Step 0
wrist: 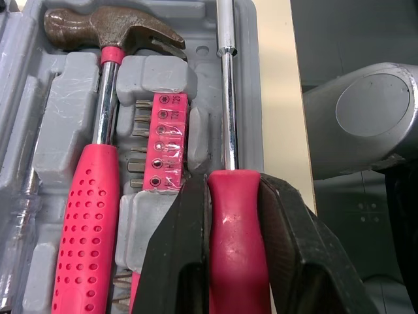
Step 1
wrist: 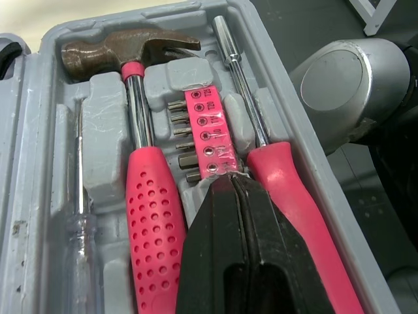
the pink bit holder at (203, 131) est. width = 0.6 inches.
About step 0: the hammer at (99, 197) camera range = 4.1 inches.
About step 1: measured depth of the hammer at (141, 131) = 4.3 inches.
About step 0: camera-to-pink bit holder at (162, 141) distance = 4.4 inches.
